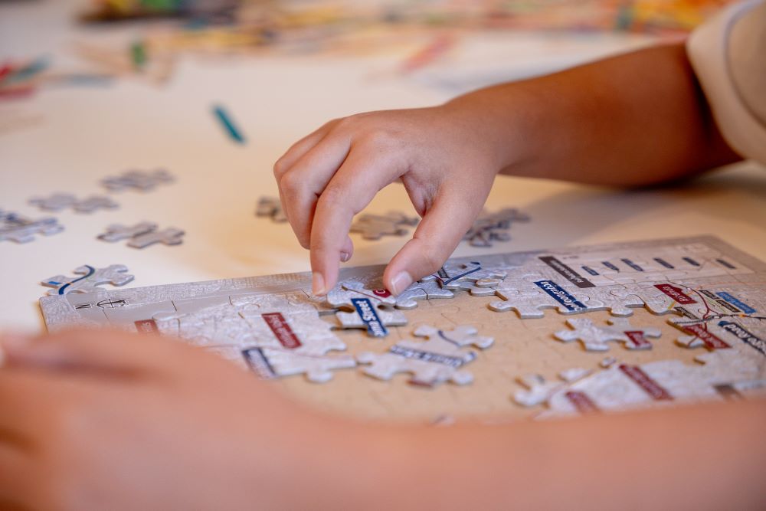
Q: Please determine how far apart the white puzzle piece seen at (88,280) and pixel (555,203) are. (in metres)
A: 0.25
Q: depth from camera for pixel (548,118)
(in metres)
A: 0.60
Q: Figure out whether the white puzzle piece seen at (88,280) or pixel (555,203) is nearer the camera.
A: white puzzle piece seen at (88,280)
